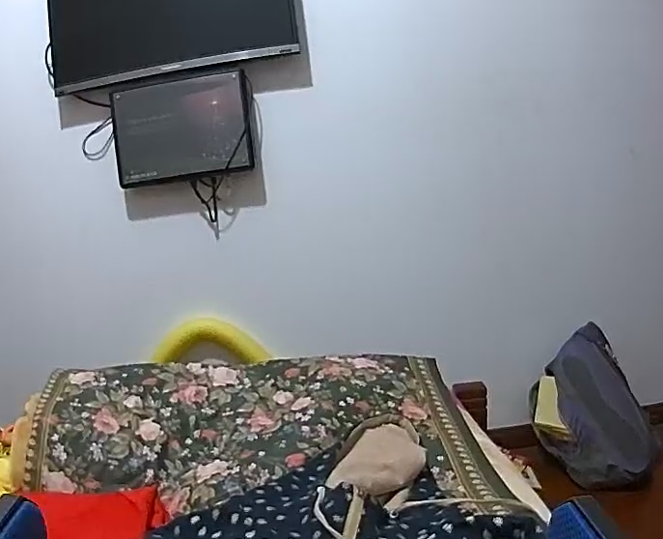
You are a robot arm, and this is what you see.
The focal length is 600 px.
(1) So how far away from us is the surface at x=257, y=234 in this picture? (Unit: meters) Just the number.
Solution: 1.71
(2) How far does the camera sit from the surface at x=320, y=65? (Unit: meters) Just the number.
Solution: 1.65
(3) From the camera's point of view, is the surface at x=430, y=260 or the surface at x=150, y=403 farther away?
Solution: surface at x=430, y=260
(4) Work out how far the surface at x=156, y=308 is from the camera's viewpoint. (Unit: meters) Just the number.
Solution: 1.73
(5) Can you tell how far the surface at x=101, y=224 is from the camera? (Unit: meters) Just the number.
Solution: 1.69
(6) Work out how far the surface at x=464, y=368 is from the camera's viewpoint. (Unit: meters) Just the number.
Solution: 1.80
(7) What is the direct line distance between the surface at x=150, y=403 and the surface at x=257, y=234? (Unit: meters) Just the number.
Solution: 0.85
